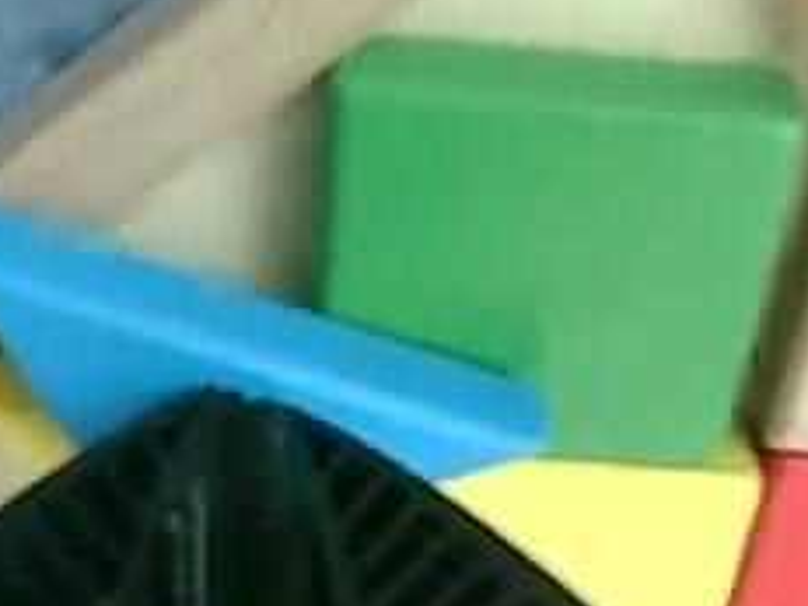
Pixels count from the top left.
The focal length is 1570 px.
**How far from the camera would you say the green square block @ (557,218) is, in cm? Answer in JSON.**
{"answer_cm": 11.8}

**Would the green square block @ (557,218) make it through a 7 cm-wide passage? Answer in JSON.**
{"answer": true}

